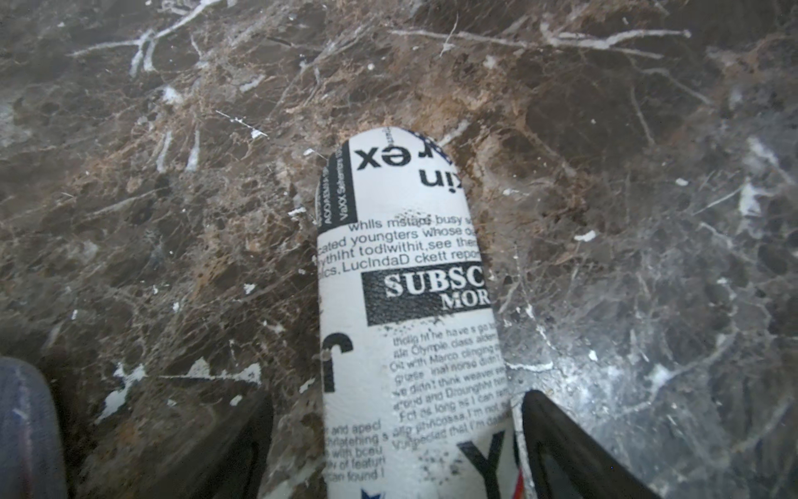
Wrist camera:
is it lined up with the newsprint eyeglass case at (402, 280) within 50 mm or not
Yes.
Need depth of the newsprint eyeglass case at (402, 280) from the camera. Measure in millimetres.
91 mm.
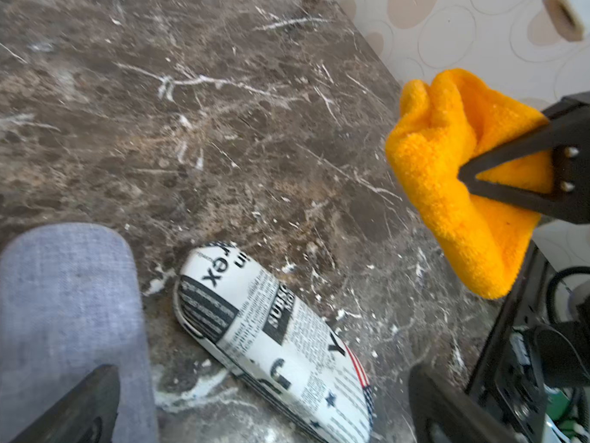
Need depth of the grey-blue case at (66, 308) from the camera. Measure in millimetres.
135 mm.
